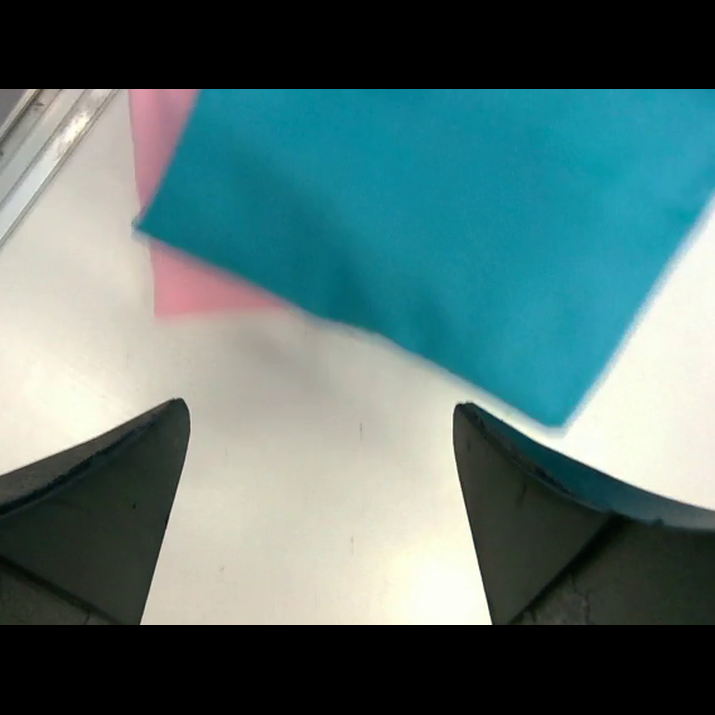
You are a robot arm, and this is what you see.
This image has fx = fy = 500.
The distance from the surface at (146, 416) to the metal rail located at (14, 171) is 17.6 centimeters.
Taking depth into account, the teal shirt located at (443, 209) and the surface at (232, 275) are 10.5 centimeters apart.
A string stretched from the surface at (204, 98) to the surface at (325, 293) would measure 10.0 centimeters.
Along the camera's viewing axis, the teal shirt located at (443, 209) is 23.8 centimeters out.
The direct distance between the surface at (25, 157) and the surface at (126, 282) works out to 7.1 centimeters.
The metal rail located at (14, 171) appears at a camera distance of 22.2 centimeters.
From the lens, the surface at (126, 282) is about 23.9 centimeters away.
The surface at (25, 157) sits 22.1 centimeters from the camera.
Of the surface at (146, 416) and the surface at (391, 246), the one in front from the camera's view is the surface at (146, 416).
